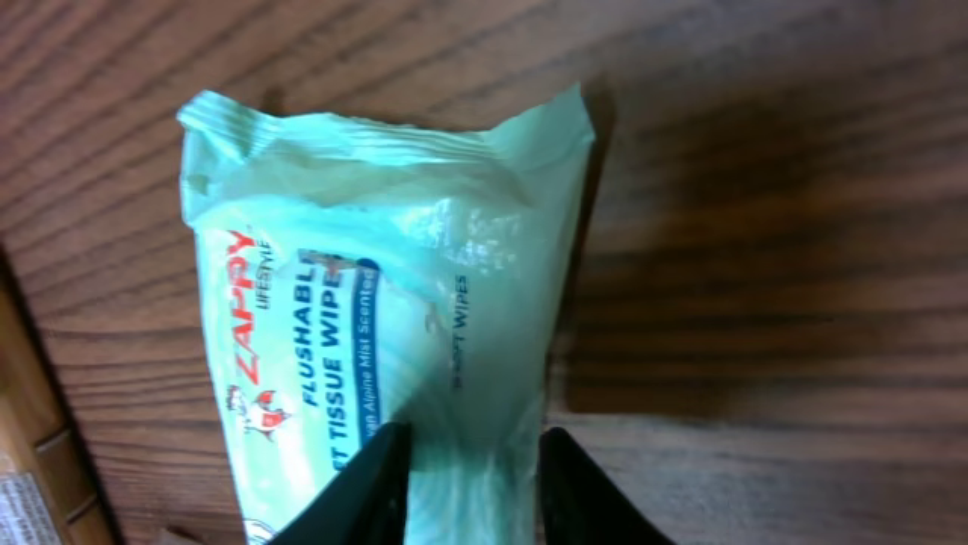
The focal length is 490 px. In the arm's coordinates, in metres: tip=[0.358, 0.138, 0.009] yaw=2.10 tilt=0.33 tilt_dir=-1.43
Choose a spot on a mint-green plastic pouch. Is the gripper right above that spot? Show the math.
Mint-green plastic pouch: at (384, 232)
Going straight down, the gripper lands at: (481, 445)
Offset right in the picture ~ -0.020 m
Offset up in the picture ~ 0.042 m
Picture right, in the arm's axes = (cos(yaw), sin(yaw)) = (cos(2.10), sin(2.10)) = (-0.505, 0.863)
Picture up, in the arm's axes = (-sin(yaw), cos(yaw)) = (-0.863, -0.505)
Move = offset right * picture right + offset up * picture up = -0.020 * (-0.505, 0.863) + 0.042 * (-0.863, -0.505) = (-0.026, -0.038) m
Target = tip + move = (0.358, 0.138) + (-0.026, -0.038) = (0.332, 0.100) m
Length of the move = sqrt((-0.026)**2 + (-0.038)**2) = 0.046 m
Lined up (within 0.02 m)? 0.046 >= 0.02, so no
